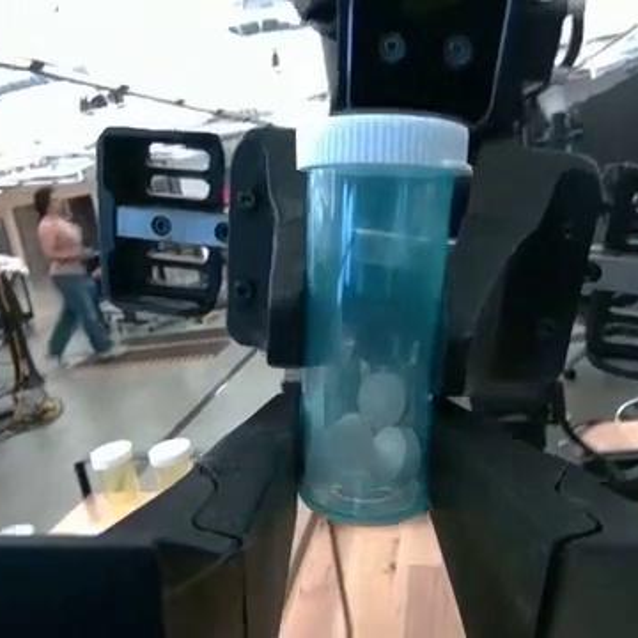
How far is the cap at [355, 139] displaced sideways from the gripper fingers? Answer in inches.
Answer:
left 0.2
how far the blue bottle at [381, 160] from gripper fingers
Answer in inches. Digits only.
Answer:
2.0
To have my jaws aim straight at the cap at [355, 139], which way in my camera view: up or down?
Answer:
up
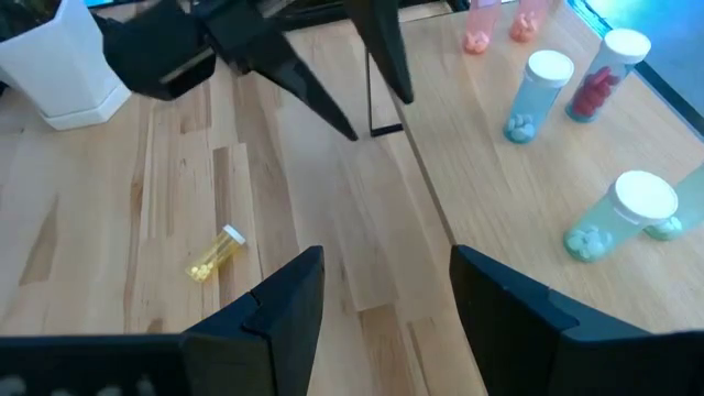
How far is the yellow bottle at [228, 242] displaced sideways from the gripper fingers? Answer in inches.
Answer:
left 5.9
how far the white cap at [548, 66] from gripper fingers
Answer in inches. Digits only.
Answer:
7.0
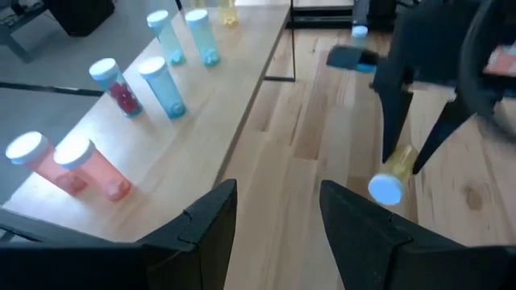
How far is the blue bottle at [197, 19] displaced sideways from the gripper fingers? Answer in inches.
Answer:
left 3.1
how far the cap at [27, 146] from gripper fingers
Answer in inches. Digits only.
Answer:
8.2
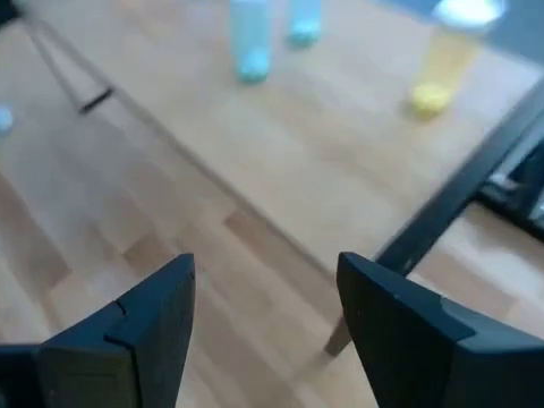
How far is the yellow bottle at [475, 23] displaced sideways from the gripper fingers? Answer in inches.
Answer:
right 4.3
